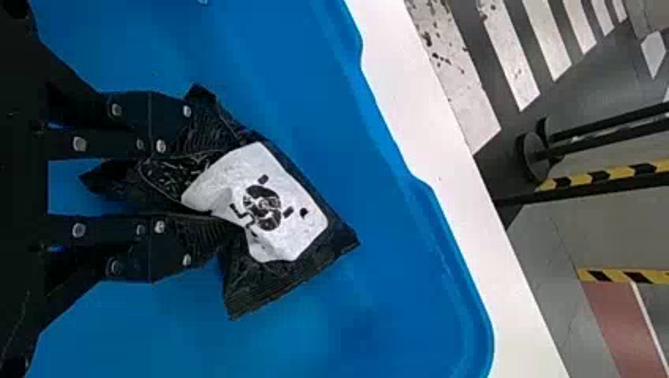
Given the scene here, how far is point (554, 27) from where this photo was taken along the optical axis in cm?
247.6

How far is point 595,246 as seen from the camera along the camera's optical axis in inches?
79.98

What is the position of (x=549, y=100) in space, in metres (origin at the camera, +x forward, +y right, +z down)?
(2.217, 1.407, -0.576)

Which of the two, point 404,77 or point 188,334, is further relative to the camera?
point 404,77

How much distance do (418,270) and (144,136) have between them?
0.573ft

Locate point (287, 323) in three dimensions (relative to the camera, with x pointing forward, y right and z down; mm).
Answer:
(230, -32, 92)

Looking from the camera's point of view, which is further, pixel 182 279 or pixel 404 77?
pixel 404 77

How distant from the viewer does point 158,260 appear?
13.9 centimetres

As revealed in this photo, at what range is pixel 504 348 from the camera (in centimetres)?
33.8

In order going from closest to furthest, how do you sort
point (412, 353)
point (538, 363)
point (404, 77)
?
point (412, 353) < point (404, 77) < point (538, 363)

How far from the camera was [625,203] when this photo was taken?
1832mm

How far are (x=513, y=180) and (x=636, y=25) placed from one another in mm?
3382

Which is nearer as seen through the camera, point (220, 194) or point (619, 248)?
point (220, 194)

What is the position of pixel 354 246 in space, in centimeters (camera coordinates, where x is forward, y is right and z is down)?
(22.9, 1.3, 3.9)

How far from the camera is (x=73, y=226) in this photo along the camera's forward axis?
0.112 metres

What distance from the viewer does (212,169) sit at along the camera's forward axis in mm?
176

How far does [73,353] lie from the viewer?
0.166m

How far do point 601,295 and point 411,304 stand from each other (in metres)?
2.629

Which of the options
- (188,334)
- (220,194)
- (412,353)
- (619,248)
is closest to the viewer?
(220,194)

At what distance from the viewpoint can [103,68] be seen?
0.200 meters

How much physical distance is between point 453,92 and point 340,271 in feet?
5.121

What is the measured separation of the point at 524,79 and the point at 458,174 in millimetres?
2087

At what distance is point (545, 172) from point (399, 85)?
2026 millimetres
